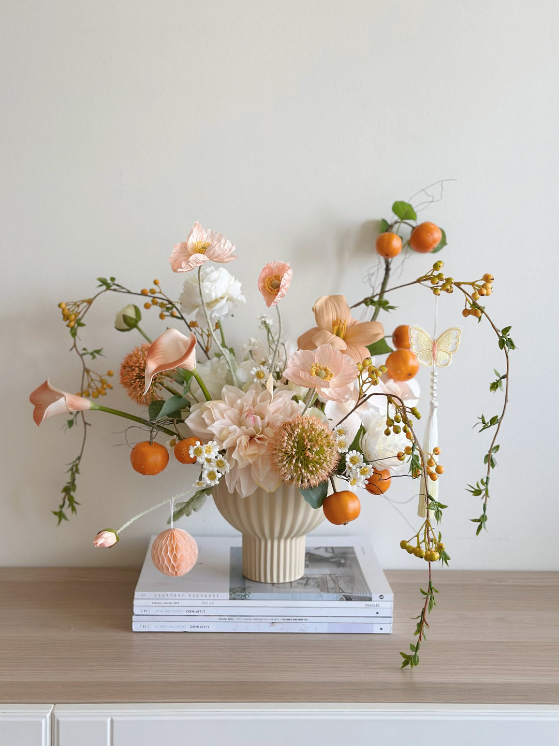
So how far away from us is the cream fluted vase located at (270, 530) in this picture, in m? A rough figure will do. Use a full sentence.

The cream fluted vase located at (270, 530) lies at roughly 1.08 m from the camera.

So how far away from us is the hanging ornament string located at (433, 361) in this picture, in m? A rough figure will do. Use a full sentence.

The hanging ornament string located at (433, 361) lies at roughly 1.10 m from the camera.

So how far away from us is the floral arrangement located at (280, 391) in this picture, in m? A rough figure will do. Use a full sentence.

The floral arrangement located at (280, 391) lies at roughly 1.04 m from the camera.

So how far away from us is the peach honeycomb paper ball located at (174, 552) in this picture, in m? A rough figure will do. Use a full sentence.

The peach honeycomb paper ball located at (174, 552) lies at roughly 1.03 m from the camera.

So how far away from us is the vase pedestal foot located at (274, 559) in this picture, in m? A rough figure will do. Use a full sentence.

The vase pedestal foot located at (274, 559) lies at roughly 1.10 m from the camera.

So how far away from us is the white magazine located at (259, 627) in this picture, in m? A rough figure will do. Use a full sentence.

The white magazine located at (259, 627) lies at roughly 1.07 m from the camera.

